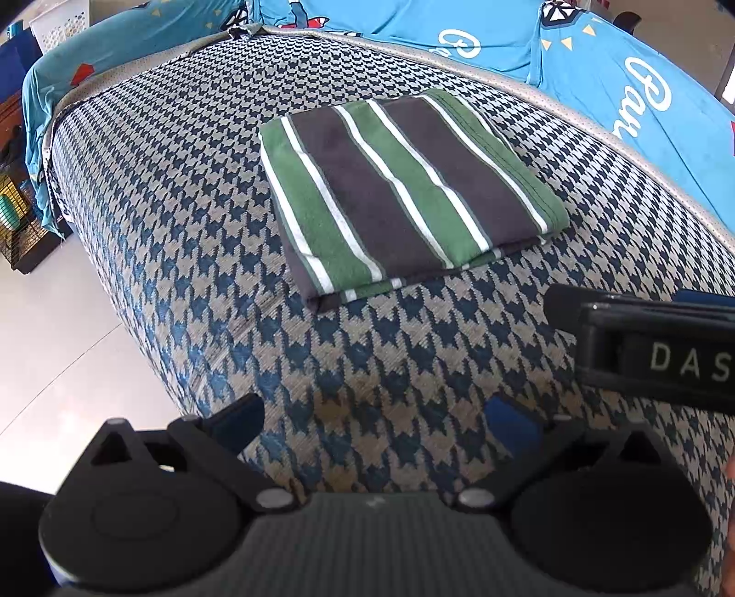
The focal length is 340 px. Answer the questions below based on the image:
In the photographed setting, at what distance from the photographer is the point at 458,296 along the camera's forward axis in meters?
0.21

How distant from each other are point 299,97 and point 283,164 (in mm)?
193

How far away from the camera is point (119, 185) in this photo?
260 millimetres

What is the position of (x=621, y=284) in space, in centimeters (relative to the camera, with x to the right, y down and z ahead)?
(20.1, -2.7, 22.7)

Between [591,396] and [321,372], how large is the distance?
0.16m

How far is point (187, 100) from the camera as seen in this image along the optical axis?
356mm

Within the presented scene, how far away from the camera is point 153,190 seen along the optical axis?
0.826 ft

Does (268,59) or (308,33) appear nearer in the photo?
(268,59)

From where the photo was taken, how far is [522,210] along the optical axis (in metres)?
0.21

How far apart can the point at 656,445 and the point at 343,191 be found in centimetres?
22.1

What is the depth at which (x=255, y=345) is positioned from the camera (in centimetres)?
18.3

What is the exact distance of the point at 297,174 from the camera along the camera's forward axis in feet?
0.75

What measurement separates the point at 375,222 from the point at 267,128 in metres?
0.15

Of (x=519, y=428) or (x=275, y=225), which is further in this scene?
(x=275, y=225)

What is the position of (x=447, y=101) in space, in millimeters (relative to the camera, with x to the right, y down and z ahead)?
(65, -195, 261)

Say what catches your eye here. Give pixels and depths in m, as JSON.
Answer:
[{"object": "houndstooth seat", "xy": [193, 221], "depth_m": 0.231}, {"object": "shirt", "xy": [404, 193], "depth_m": 0.224}]

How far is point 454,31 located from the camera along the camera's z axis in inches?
15.72

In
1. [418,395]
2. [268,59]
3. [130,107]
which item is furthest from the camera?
[268,59]
